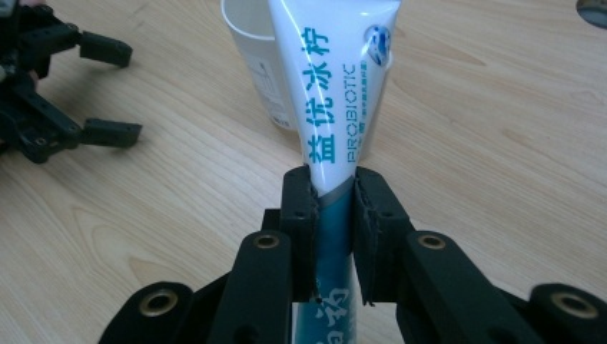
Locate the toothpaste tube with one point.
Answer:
(337, 92)

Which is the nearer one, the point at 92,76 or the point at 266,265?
the point at 266,265

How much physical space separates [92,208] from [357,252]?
233 millimetres

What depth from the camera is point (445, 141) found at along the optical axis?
0.752 ft

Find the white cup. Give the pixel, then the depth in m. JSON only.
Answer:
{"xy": [251, 65], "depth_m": 0.184}

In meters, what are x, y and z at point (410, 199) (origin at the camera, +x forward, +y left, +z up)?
(0.214, -0.074, -0.019)

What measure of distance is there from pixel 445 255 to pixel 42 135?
0.252 metres

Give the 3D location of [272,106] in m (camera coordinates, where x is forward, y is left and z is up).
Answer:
(0.216, 0.021, 0.045)

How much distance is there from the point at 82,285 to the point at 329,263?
20.9cm

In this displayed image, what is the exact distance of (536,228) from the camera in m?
0.197

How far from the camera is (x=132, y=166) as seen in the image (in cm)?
25.2

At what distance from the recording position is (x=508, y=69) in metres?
0.249

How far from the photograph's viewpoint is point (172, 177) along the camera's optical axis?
244mm

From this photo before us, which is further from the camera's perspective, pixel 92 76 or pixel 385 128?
pixel 92 76

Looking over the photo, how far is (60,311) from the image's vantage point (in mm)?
209

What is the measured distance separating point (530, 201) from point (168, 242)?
24.9 cm

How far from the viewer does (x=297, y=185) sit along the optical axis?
0.298ft

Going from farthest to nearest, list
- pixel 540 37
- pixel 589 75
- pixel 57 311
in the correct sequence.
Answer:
pixel 540 37 > pixel 589 75 > pixel 57 311

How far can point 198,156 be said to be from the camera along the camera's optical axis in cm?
24.8
